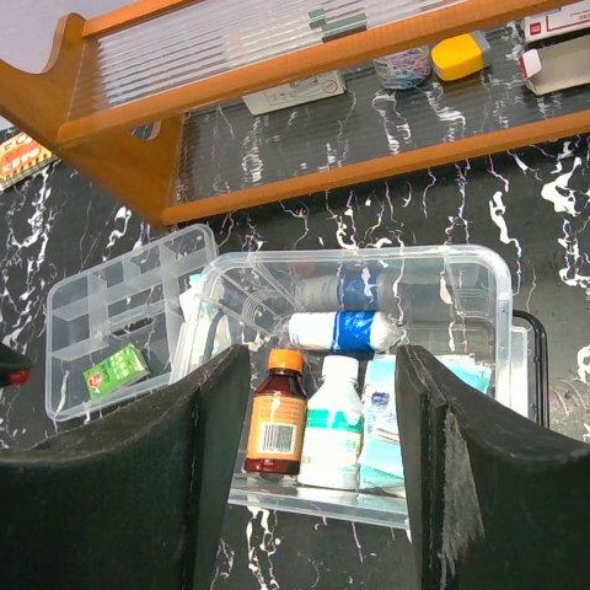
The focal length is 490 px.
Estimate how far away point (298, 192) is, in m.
0.478
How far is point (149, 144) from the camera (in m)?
0.515
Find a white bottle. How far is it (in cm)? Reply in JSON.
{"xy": [334, 420], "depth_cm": 36.2}
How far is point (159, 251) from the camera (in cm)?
51.8
